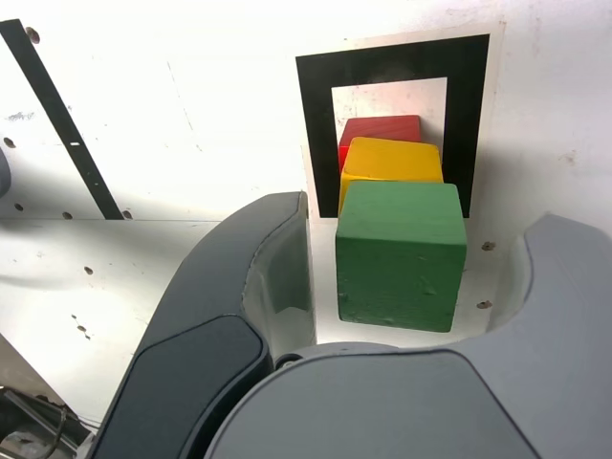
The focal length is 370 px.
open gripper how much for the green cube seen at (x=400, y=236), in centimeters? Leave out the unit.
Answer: 3.8
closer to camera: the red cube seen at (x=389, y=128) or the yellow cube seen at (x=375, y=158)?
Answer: yellow cube
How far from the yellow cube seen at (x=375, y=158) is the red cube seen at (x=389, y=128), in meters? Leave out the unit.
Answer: 0.045
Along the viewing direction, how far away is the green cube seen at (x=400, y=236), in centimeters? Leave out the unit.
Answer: 11.2
